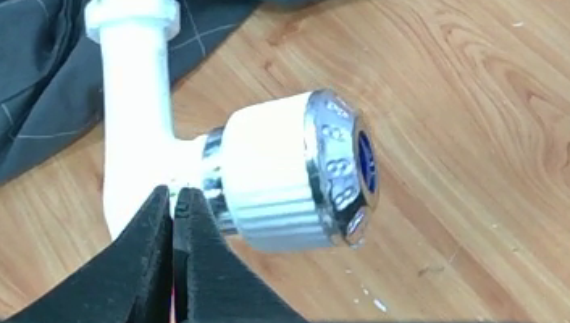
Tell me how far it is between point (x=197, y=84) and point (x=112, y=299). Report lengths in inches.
16.5
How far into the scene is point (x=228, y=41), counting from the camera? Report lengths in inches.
20.2
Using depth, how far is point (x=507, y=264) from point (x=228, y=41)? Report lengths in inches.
9.6
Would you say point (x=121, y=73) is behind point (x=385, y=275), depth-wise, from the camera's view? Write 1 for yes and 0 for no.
0
